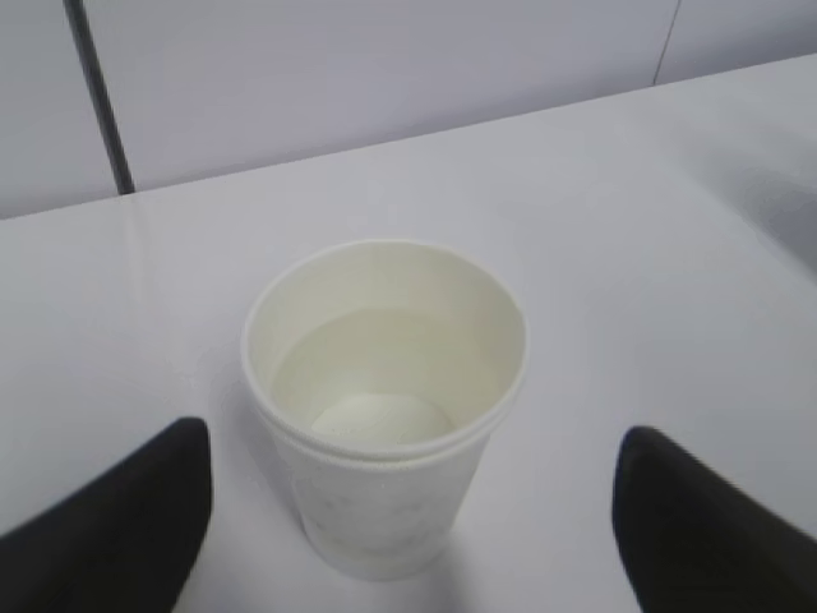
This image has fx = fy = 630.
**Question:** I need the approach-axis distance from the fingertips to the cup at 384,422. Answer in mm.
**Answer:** About 98 mm.

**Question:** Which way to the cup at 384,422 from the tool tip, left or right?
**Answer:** Left.

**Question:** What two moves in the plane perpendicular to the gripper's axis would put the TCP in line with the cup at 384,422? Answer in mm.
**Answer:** Left by 12 mm, down by 58 mm.

